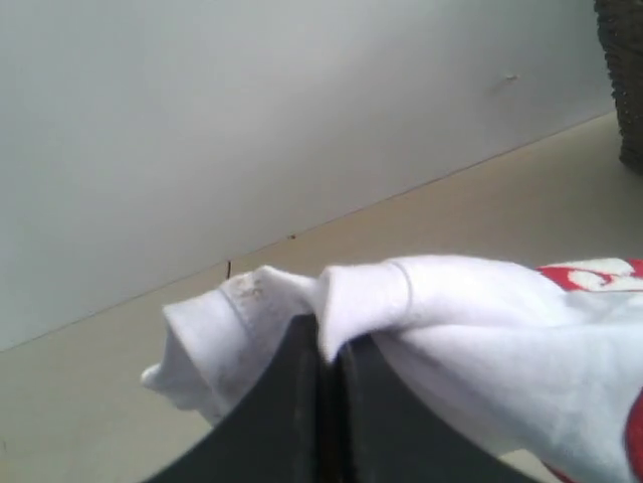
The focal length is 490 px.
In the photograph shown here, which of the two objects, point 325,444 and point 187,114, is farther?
point 187,114

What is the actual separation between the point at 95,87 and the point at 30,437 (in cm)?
53.0

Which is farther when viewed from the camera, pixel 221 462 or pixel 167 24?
pixel 167 24

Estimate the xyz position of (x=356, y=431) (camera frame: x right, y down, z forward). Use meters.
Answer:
(0.005, 0.030, 0.070)

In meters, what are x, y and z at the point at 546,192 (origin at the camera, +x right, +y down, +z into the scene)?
(0.302, -0.035, 0.665)

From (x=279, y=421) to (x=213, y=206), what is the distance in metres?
0.708

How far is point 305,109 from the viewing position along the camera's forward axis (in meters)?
0.664

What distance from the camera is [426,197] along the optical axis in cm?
75.1

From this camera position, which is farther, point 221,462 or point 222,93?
point 222,93

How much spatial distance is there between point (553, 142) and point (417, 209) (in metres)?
0.214

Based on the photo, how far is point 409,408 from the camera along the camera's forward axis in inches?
3.00

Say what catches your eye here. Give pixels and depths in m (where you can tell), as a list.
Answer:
- red-outlined letters [593, 274]
- pale wall [251, 121]: 0.671 m
- T-shirt [422, 302]

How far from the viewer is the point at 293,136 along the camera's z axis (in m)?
0.690

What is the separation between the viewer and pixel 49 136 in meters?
0.671

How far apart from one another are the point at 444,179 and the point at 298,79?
27.7cm

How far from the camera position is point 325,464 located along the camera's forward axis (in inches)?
3.68

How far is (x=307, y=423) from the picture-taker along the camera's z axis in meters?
0.074

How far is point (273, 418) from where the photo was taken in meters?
0.074
